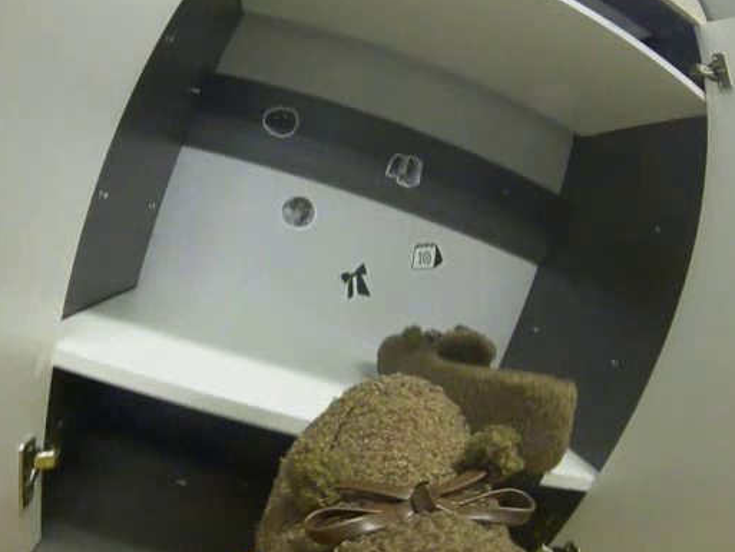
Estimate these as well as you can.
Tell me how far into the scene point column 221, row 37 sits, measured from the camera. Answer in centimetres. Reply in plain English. The z-distance from the camera to point column 221, row 37 is 48.7 centimetres.
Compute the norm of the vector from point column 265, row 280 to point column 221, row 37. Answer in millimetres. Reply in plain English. Measured in 3D, the distance from point column 265, row 280 to point column 221, row 37 is 370 millimetres.
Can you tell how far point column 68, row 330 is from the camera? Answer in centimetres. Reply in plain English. From where the picture was taken, point column 68, row 330 is about 30.0 centimetres away.
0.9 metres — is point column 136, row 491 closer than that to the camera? Yes.
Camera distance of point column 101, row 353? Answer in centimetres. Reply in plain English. The estimated depth of point column 101, row 353 from the camera is 29.0 centimetres.
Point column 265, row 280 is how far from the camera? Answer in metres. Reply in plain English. The z-distance from the camera to point column 265, row 280 is 0.586 metres.
